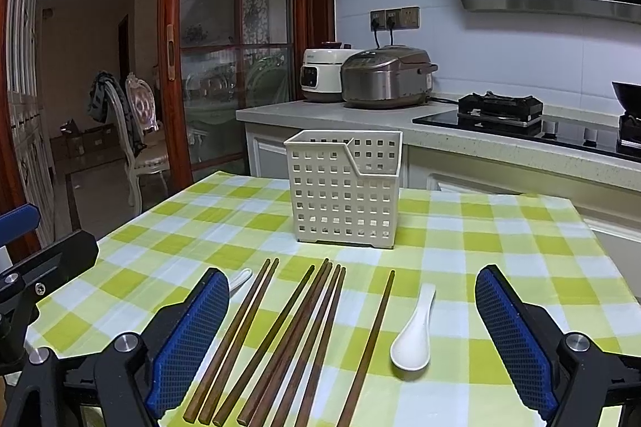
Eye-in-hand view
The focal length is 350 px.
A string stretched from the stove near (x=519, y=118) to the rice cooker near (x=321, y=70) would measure 0.798 m.
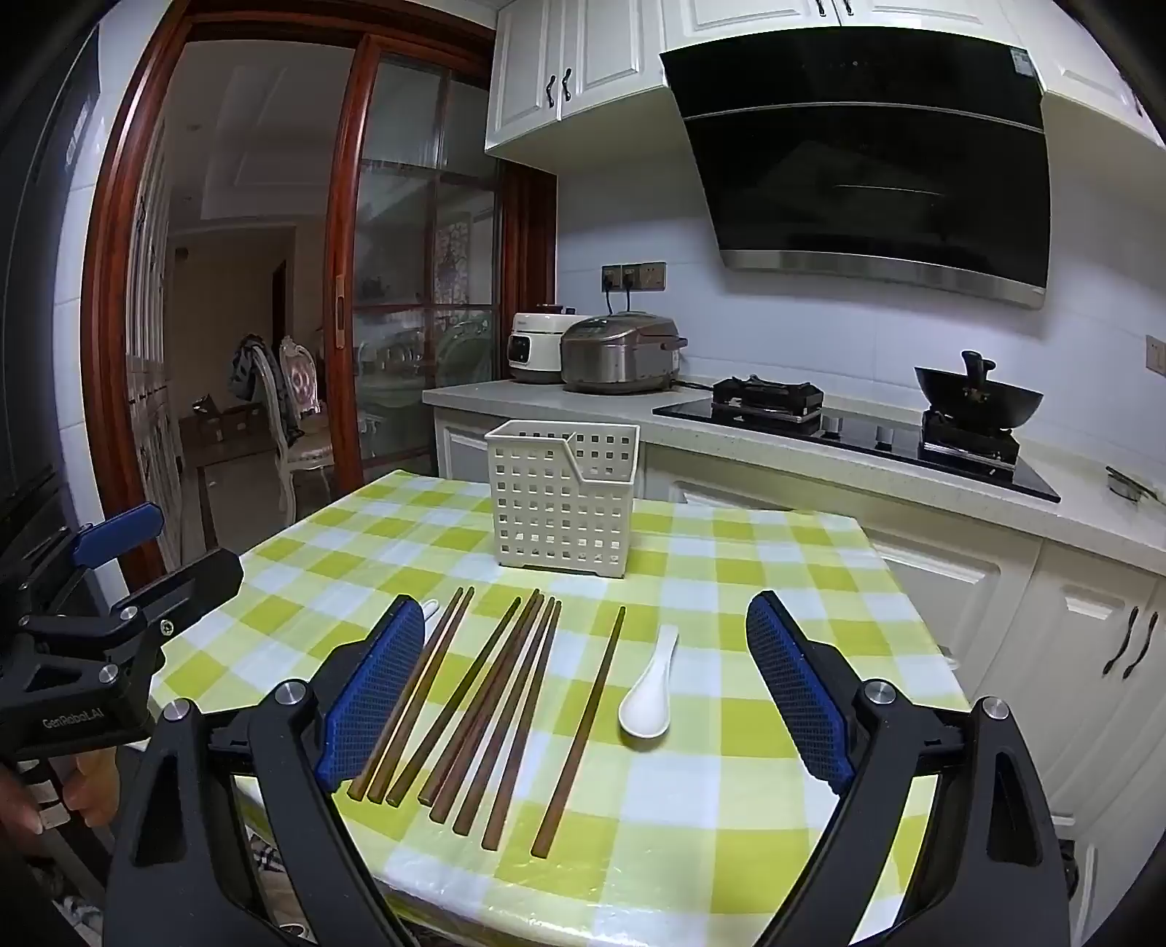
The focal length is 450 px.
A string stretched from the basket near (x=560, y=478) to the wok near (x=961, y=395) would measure 0.732 m.
